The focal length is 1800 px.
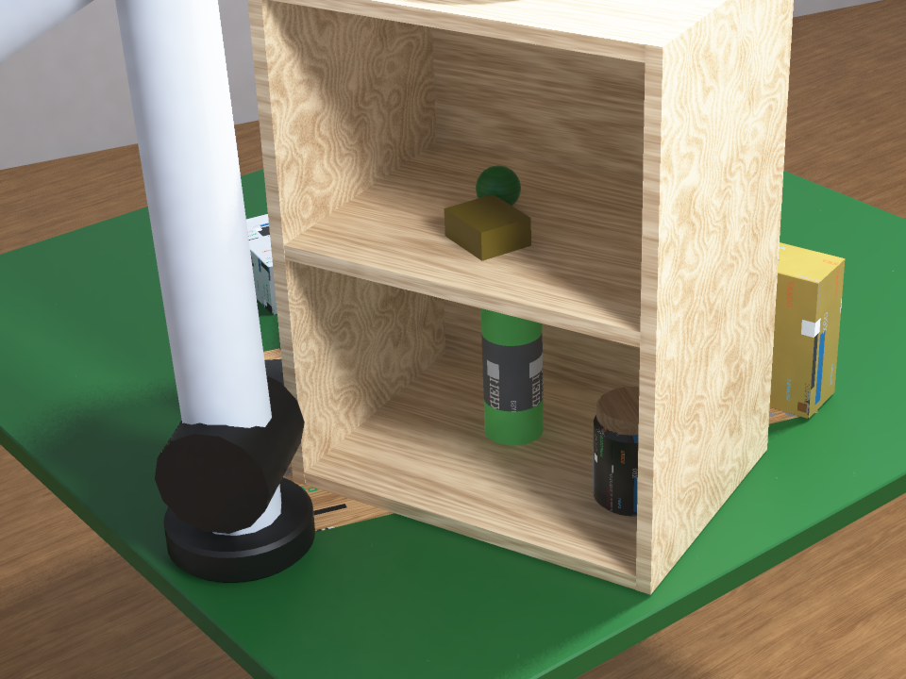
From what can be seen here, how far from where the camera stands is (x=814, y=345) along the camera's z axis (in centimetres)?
181.8

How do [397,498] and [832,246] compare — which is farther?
[832,246]

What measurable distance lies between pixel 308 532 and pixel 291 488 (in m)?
0.061

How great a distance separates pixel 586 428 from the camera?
183.1 cm

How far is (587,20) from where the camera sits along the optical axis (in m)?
1.420

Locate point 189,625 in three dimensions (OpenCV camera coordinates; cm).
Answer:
(-44.6, 48.4, 303.5)

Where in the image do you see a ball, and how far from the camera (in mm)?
(499, 184), 1677 mm

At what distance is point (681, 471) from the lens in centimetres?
160.8

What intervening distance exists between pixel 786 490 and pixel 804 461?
0.187 feet

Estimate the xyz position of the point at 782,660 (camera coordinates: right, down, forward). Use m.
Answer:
(0.533, 0.519, 2.901)

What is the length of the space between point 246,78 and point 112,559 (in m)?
2.056

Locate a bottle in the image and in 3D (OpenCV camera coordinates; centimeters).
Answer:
(511, 378), at (5.8, 3.9, 177.0)

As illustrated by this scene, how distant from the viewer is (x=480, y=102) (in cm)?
180.6

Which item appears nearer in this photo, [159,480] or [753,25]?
[753,25]

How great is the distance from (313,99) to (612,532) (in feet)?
1.596

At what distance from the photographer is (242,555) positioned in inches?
64.17

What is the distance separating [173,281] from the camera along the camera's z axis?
5.033 feet

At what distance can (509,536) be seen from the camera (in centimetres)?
167.1
